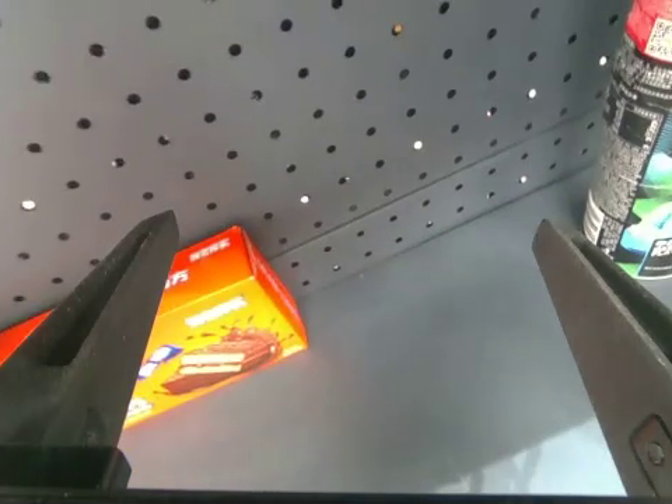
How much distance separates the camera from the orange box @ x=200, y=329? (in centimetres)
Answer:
Estimated at 26.3 cm.
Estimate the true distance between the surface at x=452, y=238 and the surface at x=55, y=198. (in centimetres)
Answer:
Close to 25.9 cm.
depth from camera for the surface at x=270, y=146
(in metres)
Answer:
0.252 m.
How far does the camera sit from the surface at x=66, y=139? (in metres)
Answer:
Estimated at 0.219 m.
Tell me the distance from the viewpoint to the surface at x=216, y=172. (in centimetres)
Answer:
Depth: 25.2 cm.
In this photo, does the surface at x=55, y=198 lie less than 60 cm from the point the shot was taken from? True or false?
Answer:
True.
